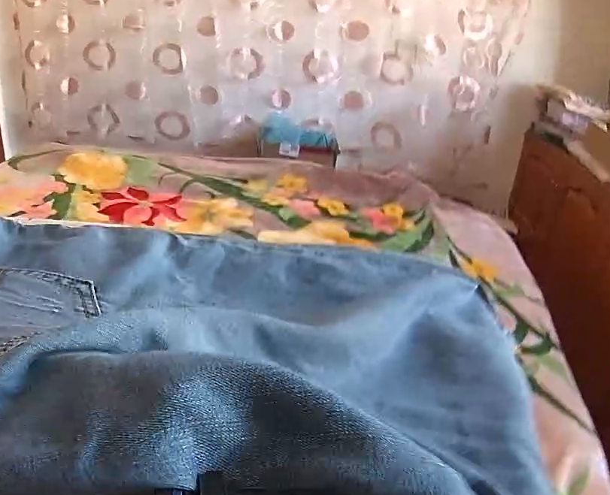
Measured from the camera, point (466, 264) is 102.3 centimeters away.
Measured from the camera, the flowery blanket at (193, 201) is 107.3 centimeters away.
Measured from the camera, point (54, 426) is 12.7 centimeters away.
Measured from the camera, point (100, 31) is 175.9 centimeters away.
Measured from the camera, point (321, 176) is 128.9 centimeters away.
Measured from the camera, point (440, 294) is 31.1 centimeters away.
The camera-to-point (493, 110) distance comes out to 185.6 centimeters.
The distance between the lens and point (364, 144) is 196.5 centimeters.
